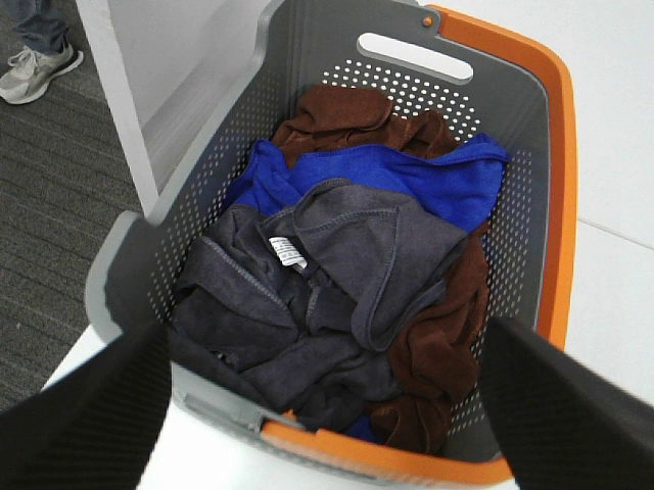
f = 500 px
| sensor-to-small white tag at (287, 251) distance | 15.9 in |
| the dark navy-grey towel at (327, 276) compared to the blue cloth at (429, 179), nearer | The dark navy-grey towel |
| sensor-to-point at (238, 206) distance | 17.4 in |
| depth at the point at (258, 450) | 16.5 in |
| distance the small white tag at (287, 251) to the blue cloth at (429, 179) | 7.2 in |
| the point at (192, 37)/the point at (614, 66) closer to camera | The point at (192, 37) |
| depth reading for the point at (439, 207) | 19.7 in |
